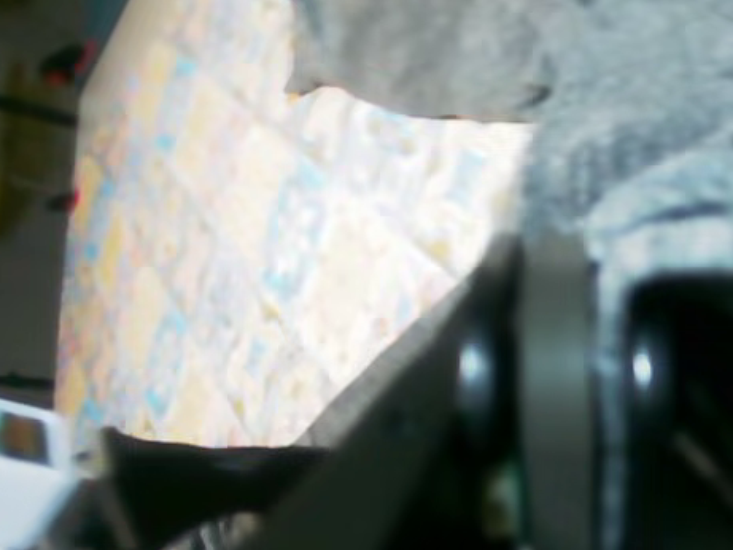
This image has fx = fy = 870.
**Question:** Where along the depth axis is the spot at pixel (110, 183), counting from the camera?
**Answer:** The spot at pixel (110, 183) sits 112.8 centimetres from the camera.

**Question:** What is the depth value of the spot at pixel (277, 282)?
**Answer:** The z-distance from the camera to the spot at pixel (277, 282) is 62.4 centimetres.

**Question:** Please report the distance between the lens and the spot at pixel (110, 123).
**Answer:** Measured from the camera, the spot at pixel (110, 123) is 118.0 centimetres away.

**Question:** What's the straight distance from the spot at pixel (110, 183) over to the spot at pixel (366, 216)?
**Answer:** The Euclidean distance from the spot at pixel (110, 183) to the spot at pixel (366, 216) measures 67.4 centimetres.

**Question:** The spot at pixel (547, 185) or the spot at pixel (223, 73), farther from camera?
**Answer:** From the camera's viewpoint, the farther of the spot at pixel (547, 185) and the spot at pixel (223, 73) is the spot at pixel (223, 73).

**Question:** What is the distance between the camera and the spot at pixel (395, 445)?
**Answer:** The camera is separated from the spot at pixel (395, 445) by 8.1 centimetres.

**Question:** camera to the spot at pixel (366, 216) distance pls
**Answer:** The depth at the spot at pixel (366, 216) is 52.2 centimetres.

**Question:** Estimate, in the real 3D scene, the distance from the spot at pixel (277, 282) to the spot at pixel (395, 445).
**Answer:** As the crow flies, the spot at pixel (277, 282) to the spot at pixel (395, 445) is 54.7 centimetres.

